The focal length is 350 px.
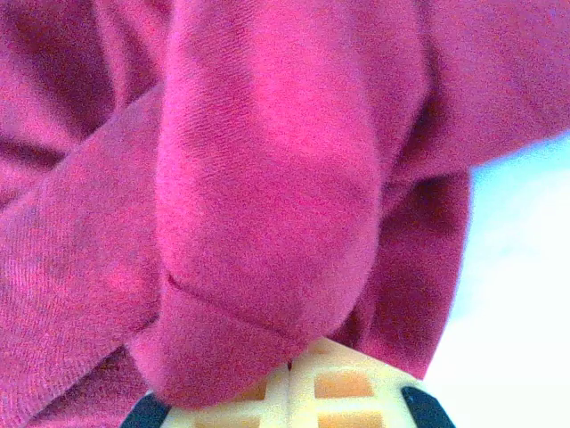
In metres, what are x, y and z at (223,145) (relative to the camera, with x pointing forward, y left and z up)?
(0.068, 0.012, 0.014)

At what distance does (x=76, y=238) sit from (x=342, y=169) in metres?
0.07

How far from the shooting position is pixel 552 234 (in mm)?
123

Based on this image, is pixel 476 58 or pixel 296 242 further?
pixel 476 58

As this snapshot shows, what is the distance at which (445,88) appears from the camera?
4.02 inches

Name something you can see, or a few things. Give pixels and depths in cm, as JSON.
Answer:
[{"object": "shirt", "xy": [267, 196], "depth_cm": 7.0}]

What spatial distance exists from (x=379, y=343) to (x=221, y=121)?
89 mm

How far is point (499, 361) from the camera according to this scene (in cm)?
12.3

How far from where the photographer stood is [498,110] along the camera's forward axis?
10.5 cm

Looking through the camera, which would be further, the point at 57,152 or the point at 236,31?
the point at 57,152

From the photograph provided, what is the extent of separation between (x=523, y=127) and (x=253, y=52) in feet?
0.29

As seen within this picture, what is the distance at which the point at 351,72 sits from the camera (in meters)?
0.08

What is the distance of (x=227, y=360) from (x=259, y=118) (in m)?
0.05

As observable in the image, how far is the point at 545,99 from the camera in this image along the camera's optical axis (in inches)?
4.14

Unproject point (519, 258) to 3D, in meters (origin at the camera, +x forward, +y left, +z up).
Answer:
(0.124, -0.084, -0.014)

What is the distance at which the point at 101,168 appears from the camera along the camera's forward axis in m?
0.09

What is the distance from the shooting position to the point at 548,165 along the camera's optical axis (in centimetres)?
12.4

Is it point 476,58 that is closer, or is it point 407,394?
point 407,394
